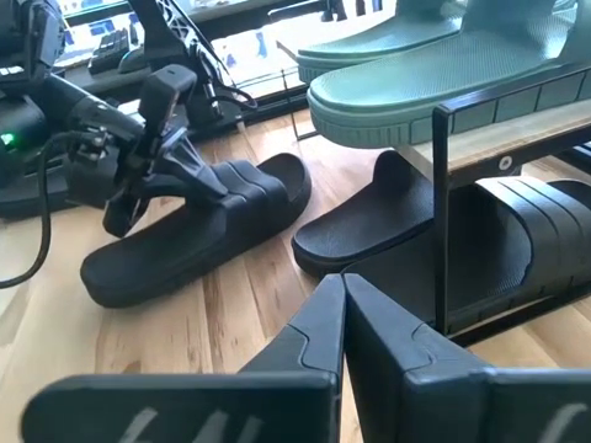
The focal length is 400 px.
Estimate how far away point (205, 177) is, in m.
0.40
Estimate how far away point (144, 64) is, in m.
0.87
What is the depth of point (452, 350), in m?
0.07
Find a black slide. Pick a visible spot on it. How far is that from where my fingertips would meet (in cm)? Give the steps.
Where the fingertips would meet: at (346, 291), depth ≈ 10.9 cm
Black slide: at (140, 268), depth ≈ 36.9 cm
Forward = object depth - fingertip depth = 36.9 - 10.9 = 26.0 cm
Right of the fingertips ≈ -16.6 cm
Down from the fingertips ≈ 2.3 cm
Straight-line distance = √(forward² + right² + down²) = √(26.0² + (-16.6)² + 2.3²) = 30.9 cm
